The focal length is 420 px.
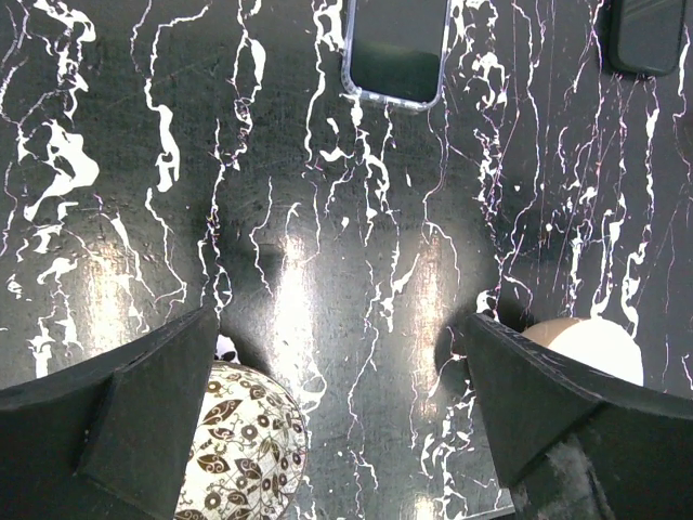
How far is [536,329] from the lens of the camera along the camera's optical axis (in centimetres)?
33.4

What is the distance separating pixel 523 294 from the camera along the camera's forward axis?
36.6 cm

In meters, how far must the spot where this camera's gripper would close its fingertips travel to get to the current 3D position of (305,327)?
0.159

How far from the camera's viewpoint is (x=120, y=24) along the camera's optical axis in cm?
24.7

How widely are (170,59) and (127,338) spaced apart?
0.578 feet

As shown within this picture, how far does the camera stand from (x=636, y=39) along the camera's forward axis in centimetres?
37.3

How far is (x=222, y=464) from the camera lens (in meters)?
0.277

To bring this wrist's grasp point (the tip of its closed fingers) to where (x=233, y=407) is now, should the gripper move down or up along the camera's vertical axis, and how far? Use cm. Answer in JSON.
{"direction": "down", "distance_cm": 7.6}

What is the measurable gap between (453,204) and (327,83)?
13.1cm

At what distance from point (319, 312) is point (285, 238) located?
0.193 ft

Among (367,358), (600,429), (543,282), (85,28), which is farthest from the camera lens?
(543,282)

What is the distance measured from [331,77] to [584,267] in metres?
0.281

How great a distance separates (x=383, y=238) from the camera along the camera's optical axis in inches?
12.48

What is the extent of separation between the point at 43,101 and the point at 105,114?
3.1cm

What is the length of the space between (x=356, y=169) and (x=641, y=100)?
0.295 metres

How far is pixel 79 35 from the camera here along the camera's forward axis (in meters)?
0.241

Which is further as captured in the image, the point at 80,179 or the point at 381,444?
the point at 381,444

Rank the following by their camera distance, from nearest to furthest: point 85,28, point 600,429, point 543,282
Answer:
point 600,429 → point 85,28 → point 543,282

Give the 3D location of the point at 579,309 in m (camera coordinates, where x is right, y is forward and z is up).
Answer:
(0.216, 0.390, -0.042)

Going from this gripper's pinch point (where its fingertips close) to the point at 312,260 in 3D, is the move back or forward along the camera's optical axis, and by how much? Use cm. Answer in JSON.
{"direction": "forward", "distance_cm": 15.1}

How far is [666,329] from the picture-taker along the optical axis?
43.4 cm

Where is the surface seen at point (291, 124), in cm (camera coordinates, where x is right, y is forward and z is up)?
(-3.8, 28.6, 9.5)

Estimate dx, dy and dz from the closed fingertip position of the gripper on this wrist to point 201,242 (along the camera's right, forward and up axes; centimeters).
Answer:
(-9.3, 12.5, 3.4)

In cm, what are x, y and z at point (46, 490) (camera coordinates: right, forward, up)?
(-4.7, 6.5, -3.5)

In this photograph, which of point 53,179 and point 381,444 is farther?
point 381,444

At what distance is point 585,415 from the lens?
7.6cm

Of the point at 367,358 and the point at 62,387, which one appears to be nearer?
the point at 62,387
